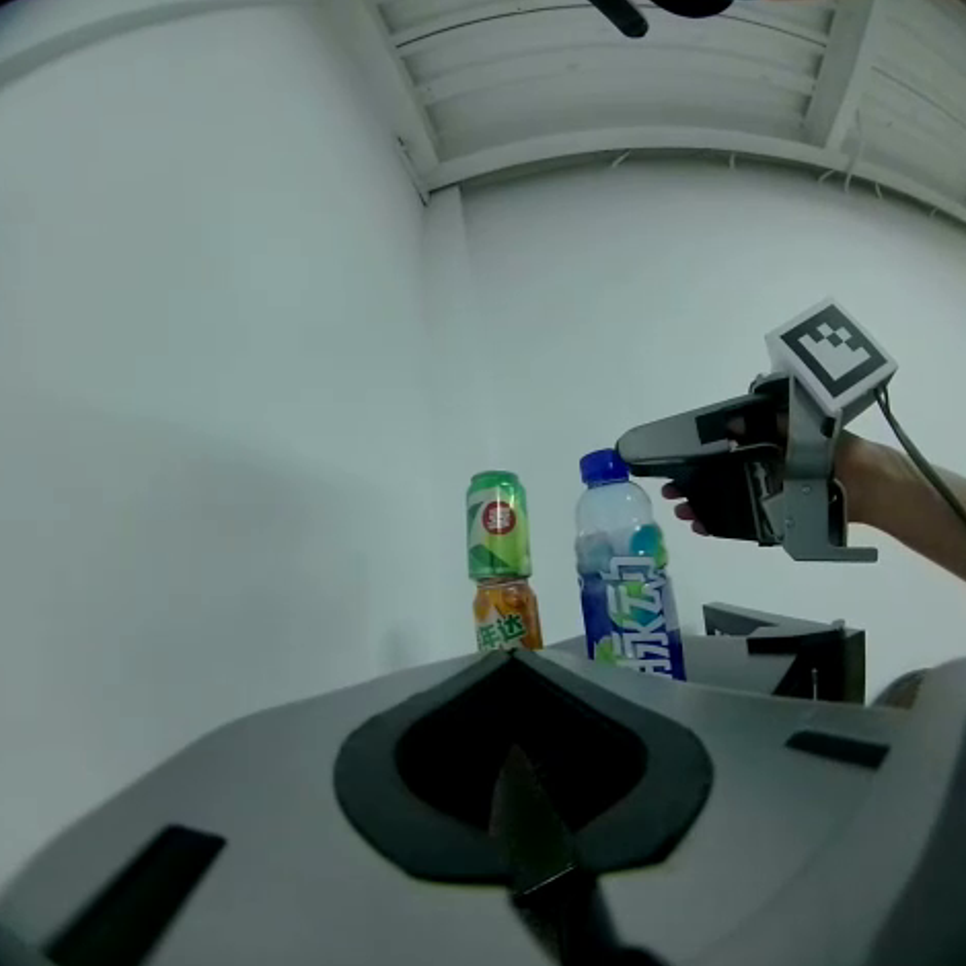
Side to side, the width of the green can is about 5.6 cm.
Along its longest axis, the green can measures 10.3 cm.
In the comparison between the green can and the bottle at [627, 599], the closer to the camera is the bottle.
